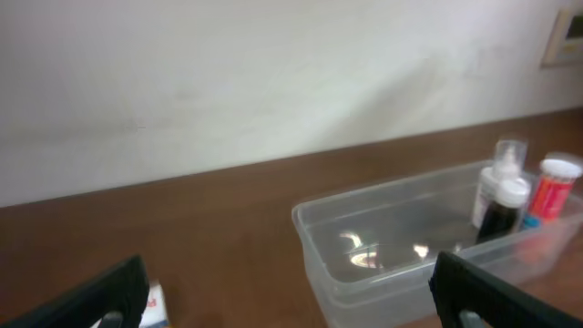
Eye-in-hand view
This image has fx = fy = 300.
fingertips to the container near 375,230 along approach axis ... 0.26 metres
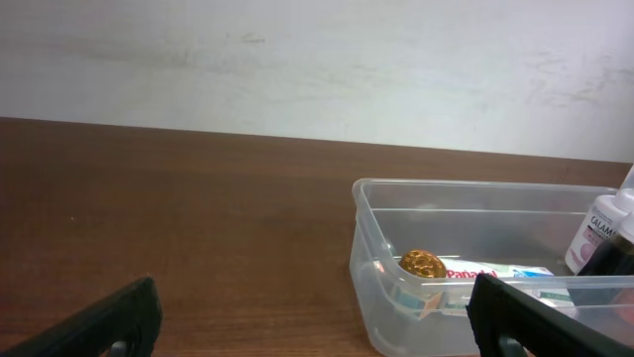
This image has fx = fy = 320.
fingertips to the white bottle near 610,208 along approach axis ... 0.20 metres
